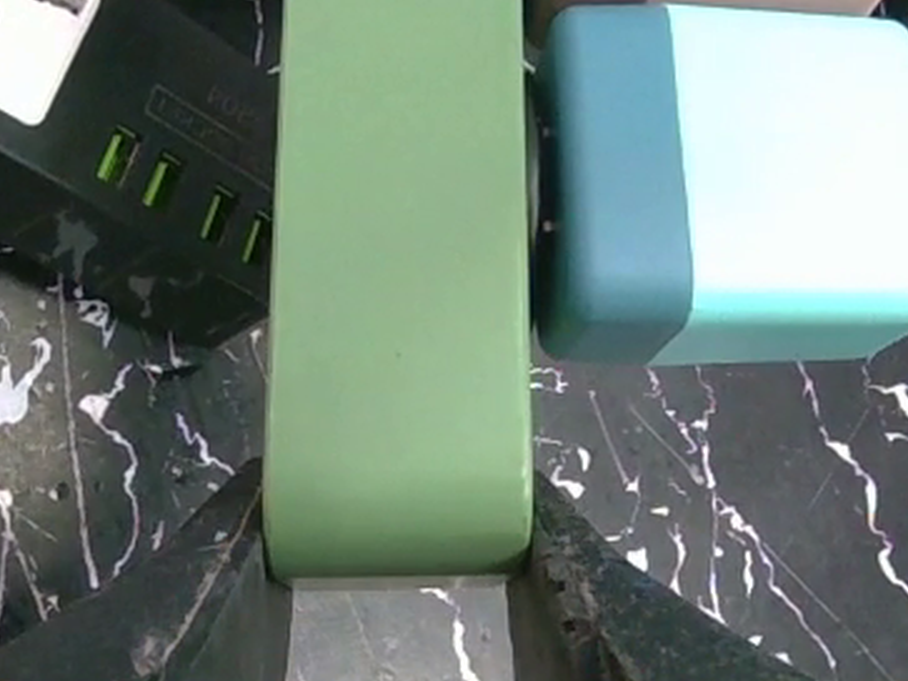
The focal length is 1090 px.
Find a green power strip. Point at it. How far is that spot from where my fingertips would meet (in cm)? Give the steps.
Where the fingertips would meet: pixel (398, 493), depth ≈ 14.9 cm
Green power strip: pixel (401, 204), depth ≈ 12.2 cm
Forward = object depth − fingertip depth = 12.2 − 14.9 = -2.7 cm
Right of the fingertips ≈ 0.1 cm
Down from the fingertips ≈ -3.6 cm
Distance = √(forward² + right² + down²) = √((-2.7)² + 0.1² + (-3.6)²) = 4.5 cm
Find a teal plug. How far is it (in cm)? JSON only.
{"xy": [739, 179], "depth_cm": 12.5}
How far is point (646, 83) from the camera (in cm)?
12.6
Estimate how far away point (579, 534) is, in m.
0.118
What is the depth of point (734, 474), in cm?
29.7
